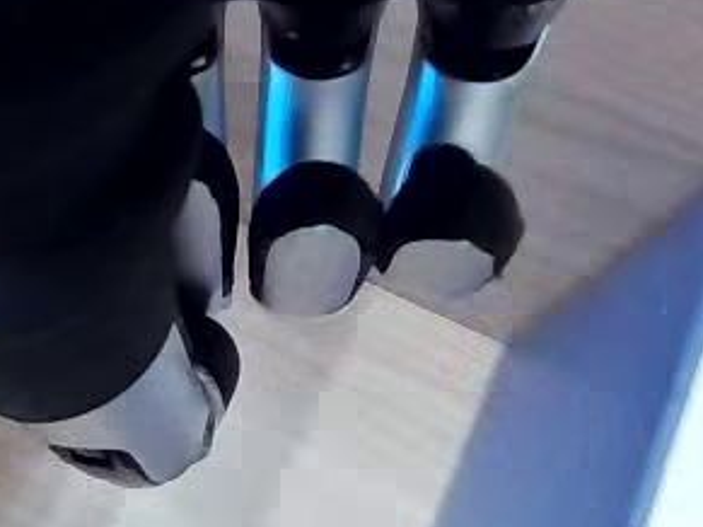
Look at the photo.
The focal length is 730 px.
### How far does the point at (213, 460) lie from the point of view of this shot? Use cm.
About 45.0 centimeters.

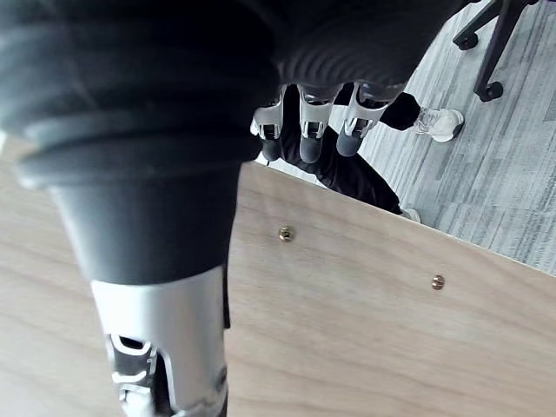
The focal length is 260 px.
### How far does the point at (274, 267) lie from the point of view of this shot? Use cm.
About 17.0 centimeters.

